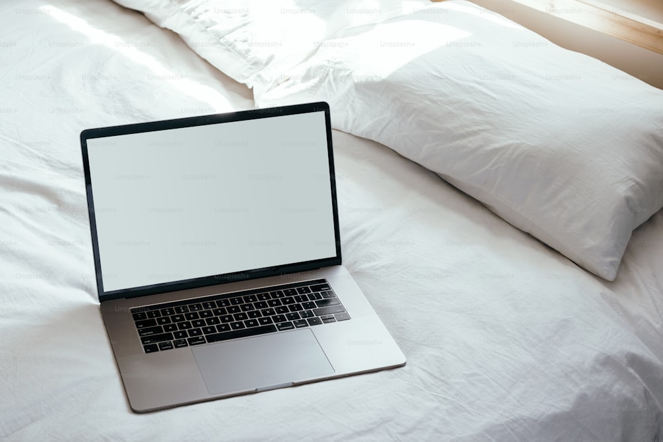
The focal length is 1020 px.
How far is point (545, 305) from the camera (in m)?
1.443
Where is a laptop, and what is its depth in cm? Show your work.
Location: (226, 256)
Edges: (149, 123), (298, 383)
Span in pixels = sqrt((298 - 149)^2 + (383 - 123)^2) = 300 px
Physical span ≈ 40.9 cm
Distance = focal length * physical span / span in pixels = 1020 * 40.9 / 300 = 139.1 cm
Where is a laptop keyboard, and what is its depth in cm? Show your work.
Location: (237, 315)
Edges: (138, 329), (339, 301)
Span in pixels = sqrt((339 - 138)^2 + (329 - 301)^2) = 203 px
Physical span ≈ 27.2 cm
Distance = focal length * physical span / span in pixels = 1020 * 27.2 / 203 = 136.7 cm
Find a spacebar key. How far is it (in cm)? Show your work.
Location: (241, 333)
Edges: (206, 338), (276, 327)
Span in pixels = sqrt((276 - 206)^2 + (338 - 327)^2) = 71 px
Physical span ≈ 9.3 cm
Distance = focal length * physical span / span in pixels = 1020 * 9.3 / 71 = 133.6 cm
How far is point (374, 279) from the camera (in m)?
1.476
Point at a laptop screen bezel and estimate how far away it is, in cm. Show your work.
Location: (199, 123)
Edges: (90, 228), (333, 167)
Span in pixels = sqrt((333 - 90)^2 + (228 - 167)^2) = 251 px
Physical span ≈ 34.6 cm
Distance = focal length * physical span / span in pixels = 1020 * 34.6 / 251 = 140.6 cm
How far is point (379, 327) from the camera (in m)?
1.379
